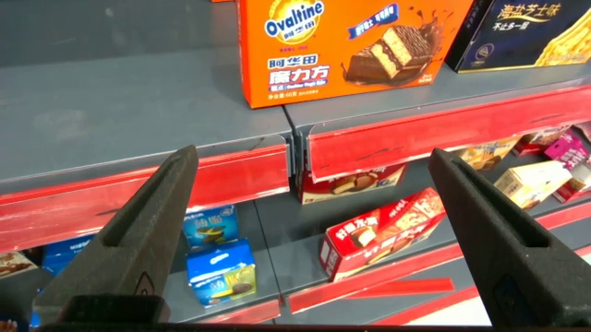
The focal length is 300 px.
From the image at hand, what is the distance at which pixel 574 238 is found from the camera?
2.666 feet

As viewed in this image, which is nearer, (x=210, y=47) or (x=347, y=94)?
(x=347, y=94)

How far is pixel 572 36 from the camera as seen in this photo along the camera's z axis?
0.949 ft

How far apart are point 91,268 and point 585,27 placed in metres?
0.418

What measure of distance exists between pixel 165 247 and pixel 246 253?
386mm

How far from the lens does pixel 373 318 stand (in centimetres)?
67.9

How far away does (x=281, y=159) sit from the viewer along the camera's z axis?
23.3 cm

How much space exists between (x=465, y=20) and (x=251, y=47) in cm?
19.9

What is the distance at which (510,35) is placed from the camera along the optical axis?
269 millimetres

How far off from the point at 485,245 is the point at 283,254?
1.724ft

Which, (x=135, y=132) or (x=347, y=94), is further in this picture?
(x=347, y=94)

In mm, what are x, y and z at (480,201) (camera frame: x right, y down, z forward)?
(57, 11, 92)

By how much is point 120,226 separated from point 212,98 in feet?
0.622

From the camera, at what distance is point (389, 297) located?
2.314 feet

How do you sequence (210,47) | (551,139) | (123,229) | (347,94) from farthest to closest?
(551,139), (210,47), (347,94), (123,229)

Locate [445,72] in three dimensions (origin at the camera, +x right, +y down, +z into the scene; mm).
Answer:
(148, -92, 293)

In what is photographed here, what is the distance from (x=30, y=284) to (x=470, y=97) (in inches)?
28.66

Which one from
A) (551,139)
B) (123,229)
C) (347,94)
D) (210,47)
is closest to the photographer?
(123,229)

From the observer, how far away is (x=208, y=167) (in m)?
0.217

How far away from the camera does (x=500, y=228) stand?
0.082 metres

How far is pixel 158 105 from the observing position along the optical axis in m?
0.246

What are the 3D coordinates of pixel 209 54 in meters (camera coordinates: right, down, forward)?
(-0.085, -0.111, 0.299)

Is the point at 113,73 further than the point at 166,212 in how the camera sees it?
Yes
